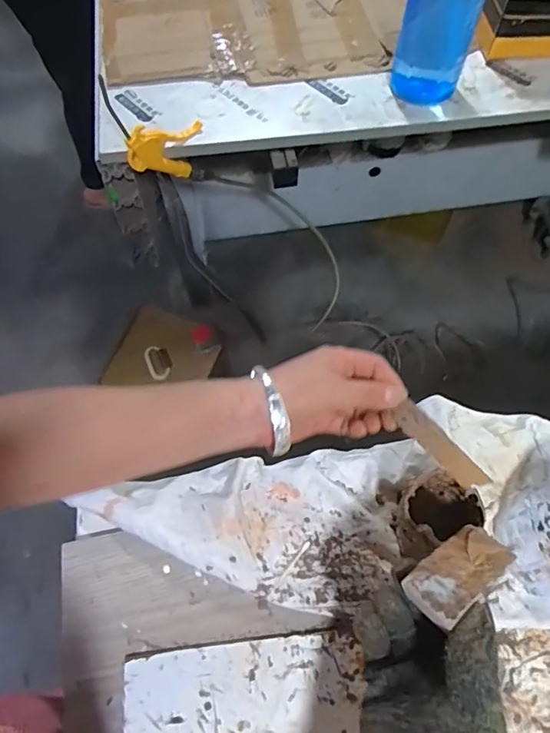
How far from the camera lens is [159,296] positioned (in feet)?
6.56

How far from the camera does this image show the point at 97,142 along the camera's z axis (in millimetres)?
773

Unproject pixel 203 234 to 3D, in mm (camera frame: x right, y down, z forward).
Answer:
(-199, -368, 1436)

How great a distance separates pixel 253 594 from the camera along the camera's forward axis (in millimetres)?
441

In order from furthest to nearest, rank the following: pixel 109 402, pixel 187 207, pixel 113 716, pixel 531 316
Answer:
1. pixel 531 316
2. pixel 187 207
3. pixel 113 716
4. pixel 109 402

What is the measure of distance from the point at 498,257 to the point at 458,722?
1735 millimetres

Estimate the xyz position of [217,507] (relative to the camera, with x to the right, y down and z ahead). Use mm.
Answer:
(-53, 130, 474)

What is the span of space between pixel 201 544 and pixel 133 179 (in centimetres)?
62.8

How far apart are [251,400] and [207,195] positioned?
103.9 cm

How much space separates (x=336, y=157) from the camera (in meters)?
1.23

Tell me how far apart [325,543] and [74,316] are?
79.58 inches

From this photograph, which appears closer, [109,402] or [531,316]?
[109,402]

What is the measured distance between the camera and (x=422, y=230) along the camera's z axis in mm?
1764

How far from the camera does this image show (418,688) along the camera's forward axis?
32.8 centimetres

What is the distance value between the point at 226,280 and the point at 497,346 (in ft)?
3.17

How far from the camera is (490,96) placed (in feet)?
2.70

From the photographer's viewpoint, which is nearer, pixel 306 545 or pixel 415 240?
pixel 306 545

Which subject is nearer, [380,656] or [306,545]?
[380,656]

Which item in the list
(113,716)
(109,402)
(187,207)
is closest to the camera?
(109,402)

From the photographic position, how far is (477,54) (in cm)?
84.8

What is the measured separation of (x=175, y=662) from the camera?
422 millimetres

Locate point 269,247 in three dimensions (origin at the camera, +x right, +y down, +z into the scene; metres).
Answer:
(-0.021, -0.431, 1.856)

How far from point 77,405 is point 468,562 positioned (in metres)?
0.28
